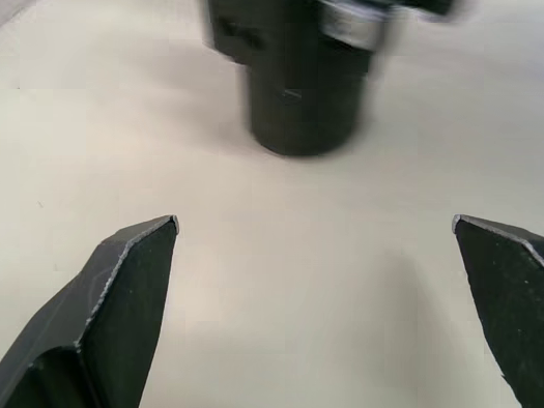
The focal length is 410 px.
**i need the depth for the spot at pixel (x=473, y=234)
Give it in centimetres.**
9.4 centimetres.

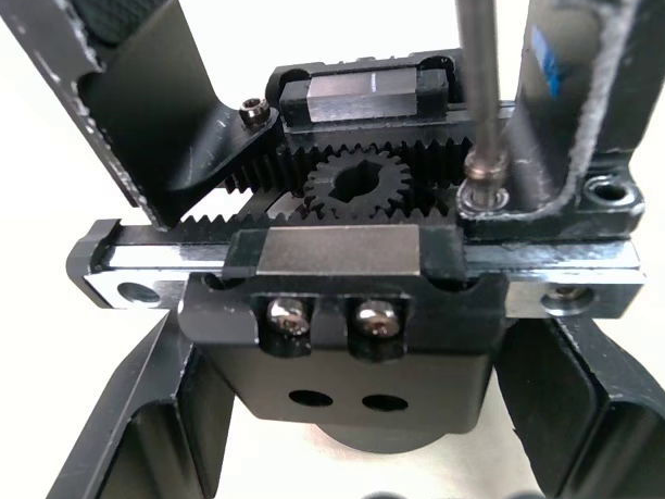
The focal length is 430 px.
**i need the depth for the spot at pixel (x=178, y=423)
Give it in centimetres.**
6.6 centimetres.

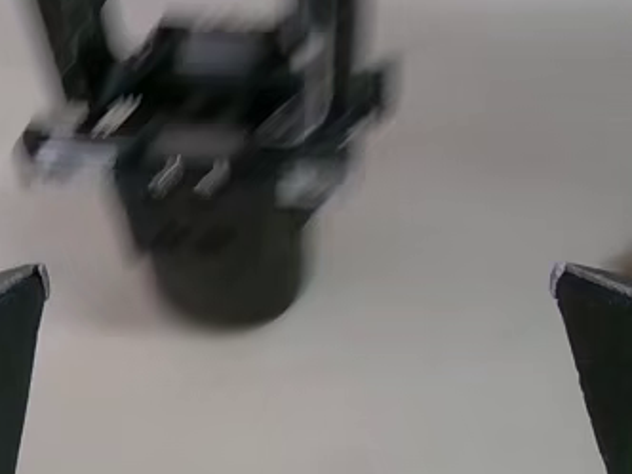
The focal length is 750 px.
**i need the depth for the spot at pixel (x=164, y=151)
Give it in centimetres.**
14.7 centimetres.

